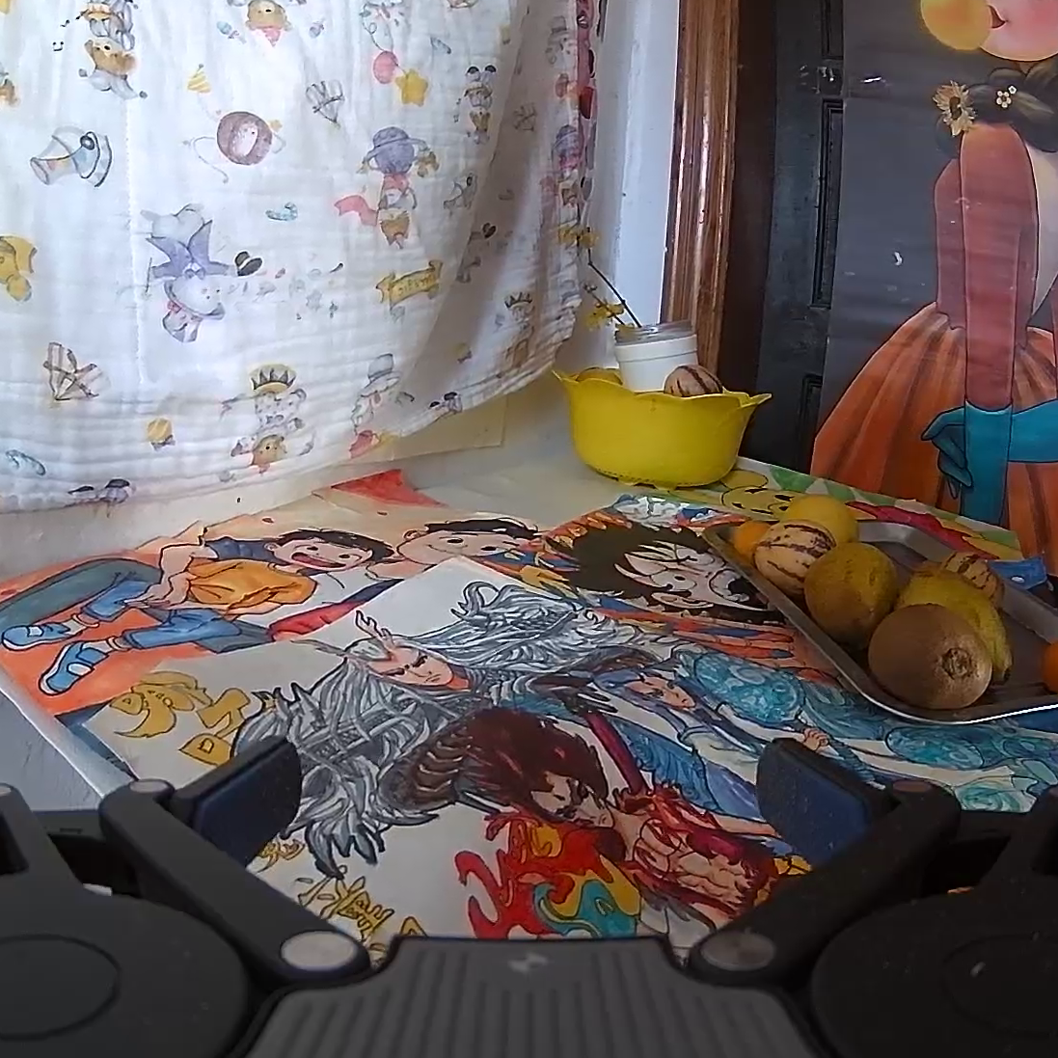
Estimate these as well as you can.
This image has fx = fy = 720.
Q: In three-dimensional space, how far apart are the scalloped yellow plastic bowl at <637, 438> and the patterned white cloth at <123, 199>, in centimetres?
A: 49.1 cm.
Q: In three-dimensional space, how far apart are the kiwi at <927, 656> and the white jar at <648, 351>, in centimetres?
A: 46.1 cm.
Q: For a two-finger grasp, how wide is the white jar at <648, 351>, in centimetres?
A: 7.9 cm.
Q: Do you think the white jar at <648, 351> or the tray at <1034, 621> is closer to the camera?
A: The tray.
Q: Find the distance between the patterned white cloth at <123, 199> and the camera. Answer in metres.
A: 0.289 m.
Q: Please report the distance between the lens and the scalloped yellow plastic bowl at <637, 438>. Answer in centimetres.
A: 66.2 cm.
